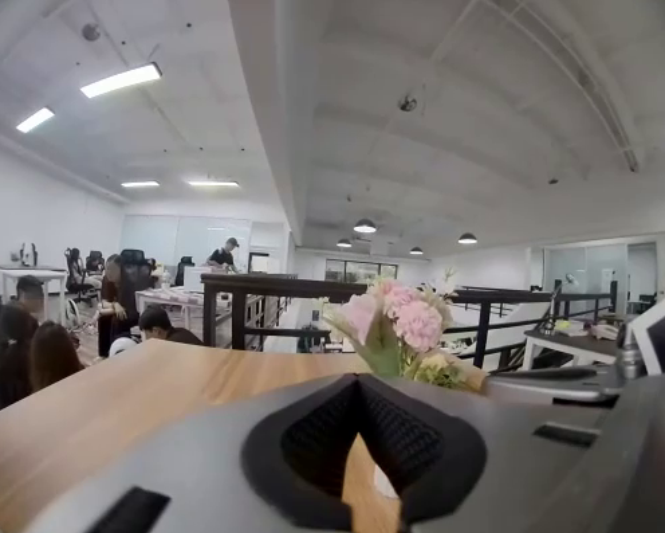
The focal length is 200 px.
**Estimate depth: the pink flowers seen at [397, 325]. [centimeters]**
18.5 cm

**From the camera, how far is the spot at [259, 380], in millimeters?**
488 mm

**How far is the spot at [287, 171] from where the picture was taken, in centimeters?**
217.6 cm

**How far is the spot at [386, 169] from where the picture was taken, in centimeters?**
414.8 cm

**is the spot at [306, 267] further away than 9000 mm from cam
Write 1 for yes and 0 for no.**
0

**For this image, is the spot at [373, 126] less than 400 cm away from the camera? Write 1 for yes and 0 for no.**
1

